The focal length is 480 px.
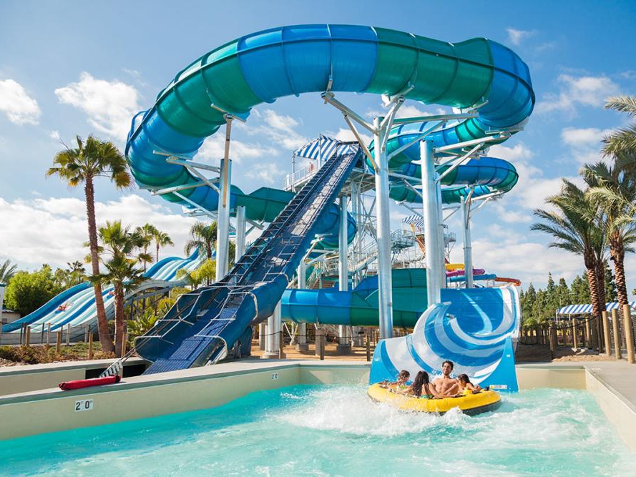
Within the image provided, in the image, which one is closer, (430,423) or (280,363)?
(430,423)

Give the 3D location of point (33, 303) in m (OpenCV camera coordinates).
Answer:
(-21.37, 4.90, 36.99)

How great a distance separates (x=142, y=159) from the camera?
15902 mm

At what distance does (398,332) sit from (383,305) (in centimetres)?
1178

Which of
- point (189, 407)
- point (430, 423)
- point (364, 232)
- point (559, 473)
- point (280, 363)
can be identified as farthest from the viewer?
point (364, 232)

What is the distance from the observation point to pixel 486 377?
9.66 meters

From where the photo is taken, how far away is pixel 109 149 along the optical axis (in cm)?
1754

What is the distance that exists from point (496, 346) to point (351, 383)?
11.6 ft

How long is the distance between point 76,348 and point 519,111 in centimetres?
1830

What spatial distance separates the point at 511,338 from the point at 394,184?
45.0 feet

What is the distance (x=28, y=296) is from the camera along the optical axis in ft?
121

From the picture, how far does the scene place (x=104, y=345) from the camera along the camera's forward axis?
52.0ft

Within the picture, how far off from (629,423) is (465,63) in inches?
376

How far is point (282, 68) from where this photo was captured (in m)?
11.5

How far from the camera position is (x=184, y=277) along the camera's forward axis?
33896 mm

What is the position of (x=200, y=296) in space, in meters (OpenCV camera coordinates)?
(-2.95, 1.46, 12.22)

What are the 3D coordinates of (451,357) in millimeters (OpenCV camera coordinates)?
(3078, 2761, 11051)

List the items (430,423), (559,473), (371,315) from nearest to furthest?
(559,473) → (430,423) → (371,315)

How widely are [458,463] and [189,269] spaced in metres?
34.8

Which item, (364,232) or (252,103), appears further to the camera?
(364,232)

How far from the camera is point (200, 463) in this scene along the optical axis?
5.58 meters

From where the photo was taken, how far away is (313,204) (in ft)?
52.4
